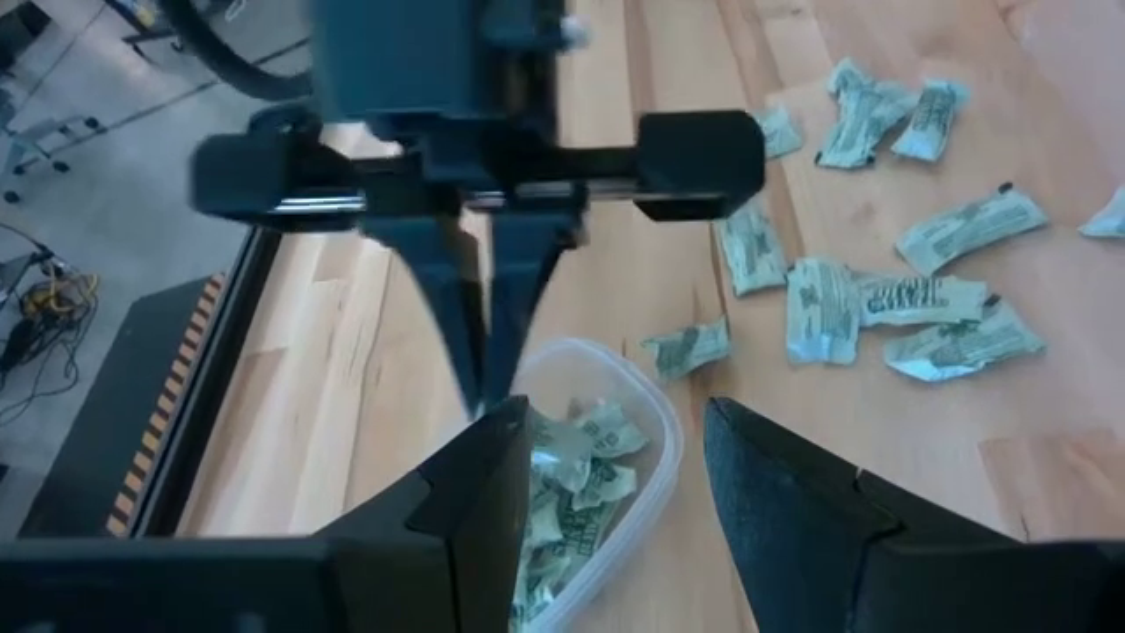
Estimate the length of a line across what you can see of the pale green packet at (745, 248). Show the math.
Actual size ~ 2.9 cm
Edge pixels: (724, 255), (778, 238)
Apparent size = sqrt((778 - 724)**2 + (255 - 238)**2) = 57 px
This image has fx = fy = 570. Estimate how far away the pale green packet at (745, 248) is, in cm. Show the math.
Distance = focal length * actual size / apparent size = 570 * 2.9 / 57 = 29.0 cm
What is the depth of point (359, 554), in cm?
3.7
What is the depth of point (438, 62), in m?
0.128
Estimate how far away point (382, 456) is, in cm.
33.0
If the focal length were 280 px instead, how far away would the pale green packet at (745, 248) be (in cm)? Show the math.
Distance = focal length * actual size / apparent size = 280 * 2.9 / 57 = 14.2 cm
